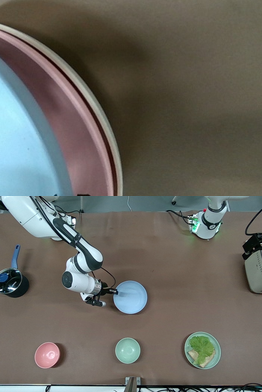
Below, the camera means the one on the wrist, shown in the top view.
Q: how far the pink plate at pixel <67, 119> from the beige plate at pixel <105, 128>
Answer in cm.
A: 2.3 centimeters.
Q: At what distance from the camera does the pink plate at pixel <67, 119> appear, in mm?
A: 167 millimeters.
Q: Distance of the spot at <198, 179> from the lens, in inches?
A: 7.6 inches.
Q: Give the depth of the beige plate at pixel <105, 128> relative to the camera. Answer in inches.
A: 6.6 inches.
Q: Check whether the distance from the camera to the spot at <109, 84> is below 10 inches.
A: Yes.
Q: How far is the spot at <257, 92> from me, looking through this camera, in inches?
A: 6.4 inches.
